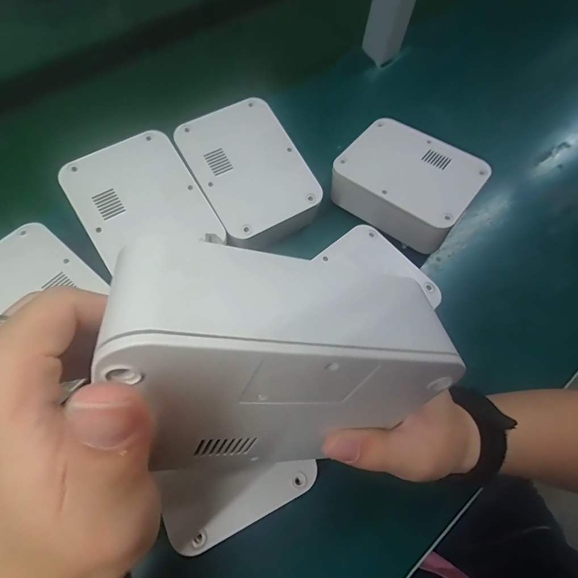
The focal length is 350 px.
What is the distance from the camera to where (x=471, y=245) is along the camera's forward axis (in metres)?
0.378

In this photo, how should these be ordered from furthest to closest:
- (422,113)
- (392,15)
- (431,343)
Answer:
(422,113), (392,15), (431,343)

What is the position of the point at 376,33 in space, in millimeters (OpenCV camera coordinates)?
(111, -323, 447)

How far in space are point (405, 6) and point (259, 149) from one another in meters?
0.265

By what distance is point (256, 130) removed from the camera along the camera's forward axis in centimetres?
33.6

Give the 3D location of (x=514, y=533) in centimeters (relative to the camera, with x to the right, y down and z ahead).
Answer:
(24.8, 26.9, 38.9)

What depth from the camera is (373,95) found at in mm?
490

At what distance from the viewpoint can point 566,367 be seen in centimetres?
35.6

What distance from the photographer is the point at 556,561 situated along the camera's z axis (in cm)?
37.5

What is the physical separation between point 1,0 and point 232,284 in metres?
0.712

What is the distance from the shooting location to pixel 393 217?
0.334 metres

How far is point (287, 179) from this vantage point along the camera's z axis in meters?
0.329

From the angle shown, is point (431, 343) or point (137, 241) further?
point (137, 241)

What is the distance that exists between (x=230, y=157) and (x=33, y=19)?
51.5 centimetres

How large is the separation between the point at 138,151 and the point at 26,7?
472 millimetres

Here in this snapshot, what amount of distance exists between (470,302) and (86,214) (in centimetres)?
37.5

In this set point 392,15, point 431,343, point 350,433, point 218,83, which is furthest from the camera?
point 218,83

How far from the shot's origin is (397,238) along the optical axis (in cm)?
35.2

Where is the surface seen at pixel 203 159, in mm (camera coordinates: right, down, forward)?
(-78, -118, 322)

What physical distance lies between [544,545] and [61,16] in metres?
0.991

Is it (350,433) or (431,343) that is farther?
(350,433)

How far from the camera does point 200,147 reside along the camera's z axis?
1.066 ft

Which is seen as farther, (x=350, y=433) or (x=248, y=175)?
(x=248, y=175)
